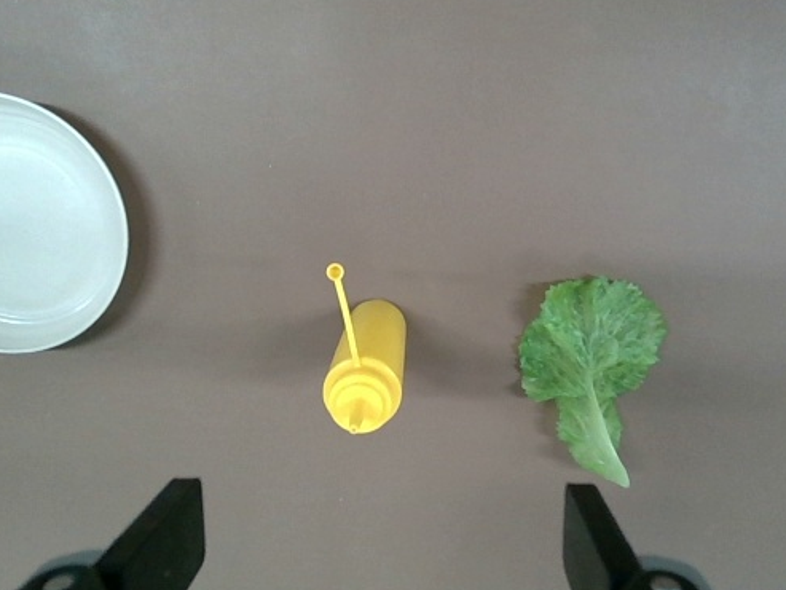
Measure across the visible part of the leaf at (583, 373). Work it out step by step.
Actual size ≈ 14.2 cm
Edges: (566, 445), (607, 278)
Size in the image = √((607 - 566)² + (445 - 278)²) = 172 px
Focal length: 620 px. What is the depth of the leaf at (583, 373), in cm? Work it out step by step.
Depth = focal length × actual size / size in the image = 620 × 14.2 / 172 = 51.2 cm
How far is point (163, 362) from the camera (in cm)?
51.2
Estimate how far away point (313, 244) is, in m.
0.492
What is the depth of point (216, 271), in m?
0.496
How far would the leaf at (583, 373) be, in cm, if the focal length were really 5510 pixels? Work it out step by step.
Depth = focal length × actual size / size in the image = 5510 × 14.2 / 172 = 454.9 cm
